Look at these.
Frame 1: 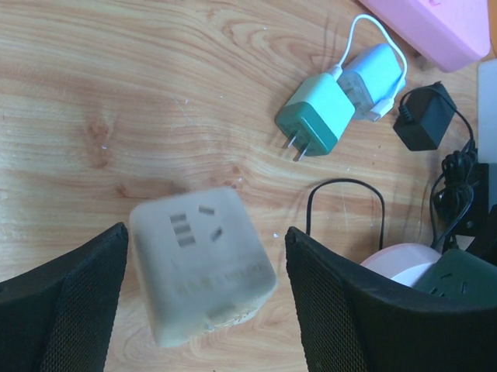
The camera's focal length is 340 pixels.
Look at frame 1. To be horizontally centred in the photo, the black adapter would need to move left.
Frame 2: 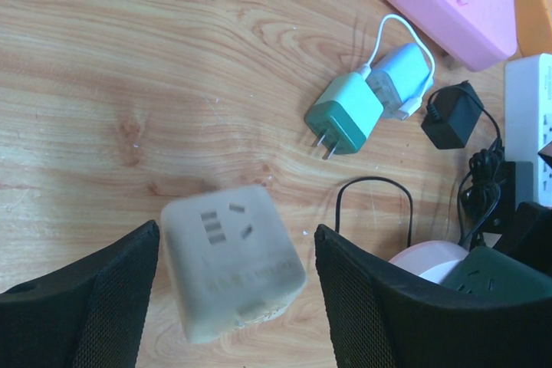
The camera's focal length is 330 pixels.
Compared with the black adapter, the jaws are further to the left in the image.
